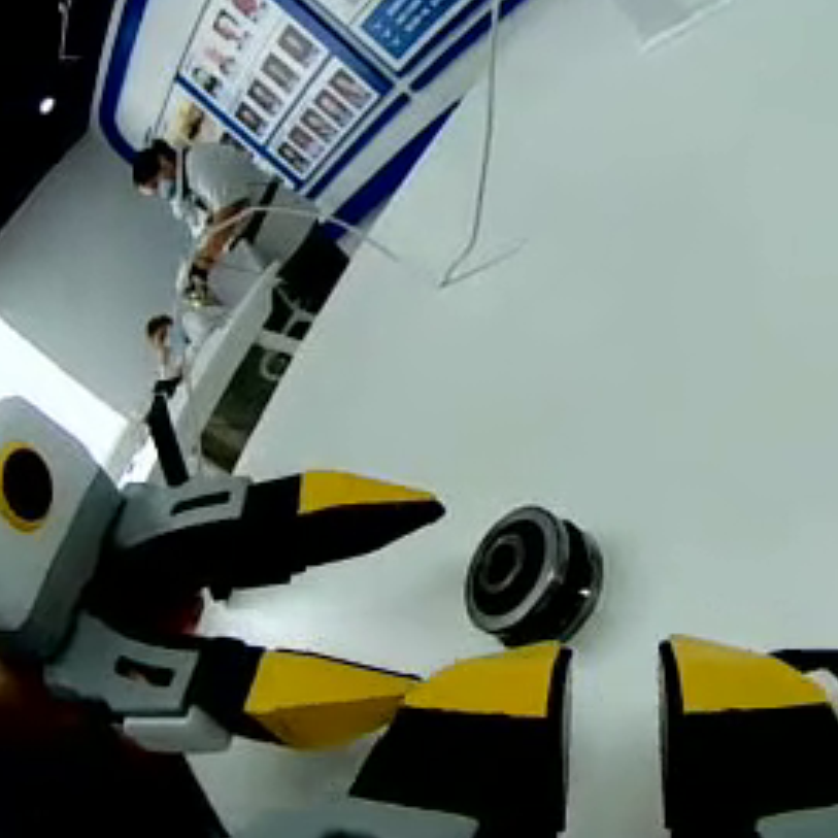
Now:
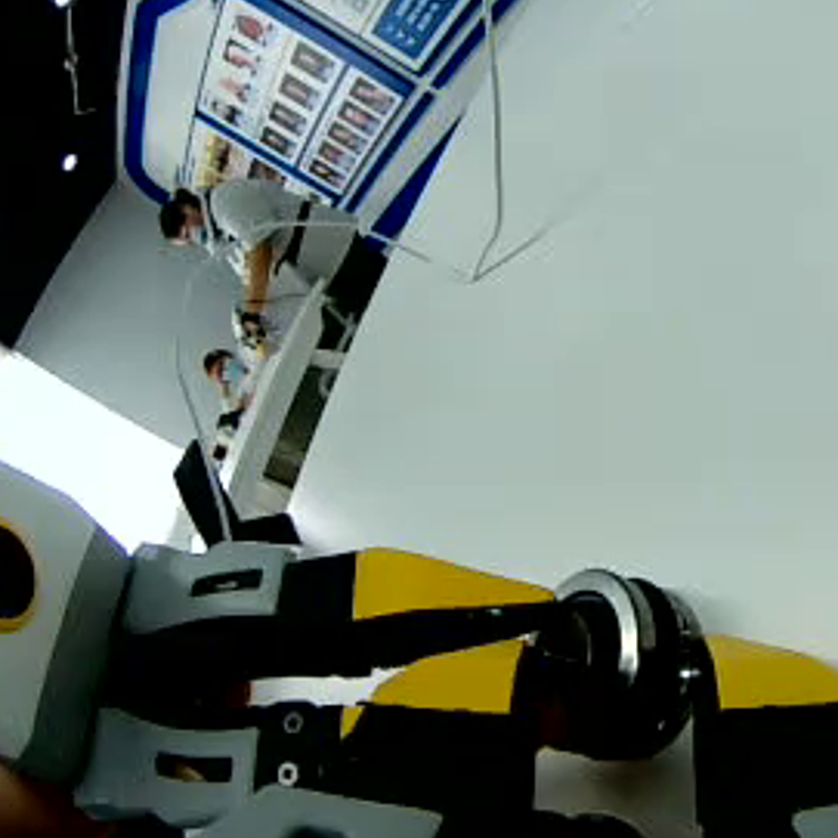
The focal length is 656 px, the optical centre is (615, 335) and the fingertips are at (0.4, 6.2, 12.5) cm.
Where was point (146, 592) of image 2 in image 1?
[134, 516]
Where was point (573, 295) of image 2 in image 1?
[533, 309]
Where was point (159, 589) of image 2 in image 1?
[143, 513]
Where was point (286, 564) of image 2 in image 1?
[247, 487]
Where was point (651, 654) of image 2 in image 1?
[560, 583]
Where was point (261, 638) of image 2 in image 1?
[219, 547]
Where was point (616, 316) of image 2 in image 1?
[567, 330]
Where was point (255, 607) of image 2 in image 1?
[221, 515]
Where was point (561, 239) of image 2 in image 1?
[532, 256]
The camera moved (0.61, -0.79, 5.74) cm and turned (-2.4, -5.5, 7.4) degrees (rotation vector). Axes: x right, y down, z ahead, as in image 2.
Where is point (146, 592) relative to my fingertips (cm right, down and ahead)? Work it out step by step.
In image 1: (134, 516)
Lens distortion: too large to triangulate
Estimated depth: about 13.5 cm
Right of the camera: about -12.7 cm
Down from the camera: about 7.0 cm
Offset = (right, down, depth) - fingertips = (-12.7, 7.0, 13.5) - (0.4, 6.2, 12.5) = (-13.1, 0.8, 1.0) cm
Would the fingertips close on that exact spot? no
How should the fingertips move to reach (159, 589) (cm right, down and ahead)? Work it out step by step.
In image 1: (143, 513)
Lens distortion: too large to triangulate
Estimated depth: about 13.6 cm
Right of the camera: about -12.3 cm
Down from the camera: about 6.8 cm
Offset = (right, down, depth) - fingertips = (-12.3, 6.8, 13.6) - (0.4, 6.2, 12.5) = (-12.7, 0.6, 1.1) cm
Would the fingertips close on that exact spot? no
